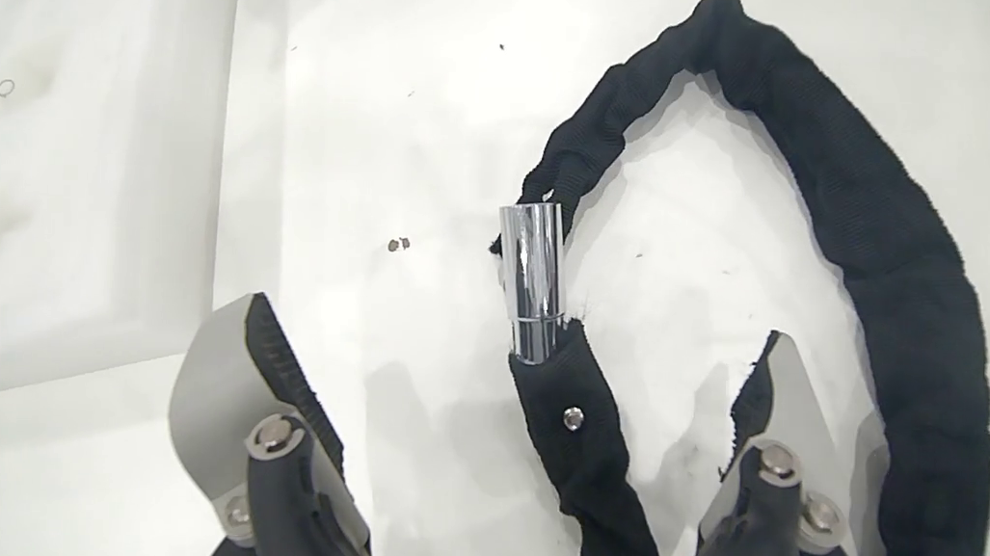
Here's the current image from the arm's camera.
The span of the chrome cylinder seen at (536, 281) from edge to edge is 1.8 cm.
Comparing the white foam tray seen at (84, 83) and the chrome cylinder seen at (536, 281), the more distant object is the white foam tray.
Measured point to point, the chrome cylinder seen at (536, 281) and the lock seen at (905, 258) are 11.1 cm apart.
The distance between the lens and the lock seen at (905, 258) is 13.4 cm.
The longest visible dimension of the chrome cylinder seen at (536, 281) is 4.8 cm.
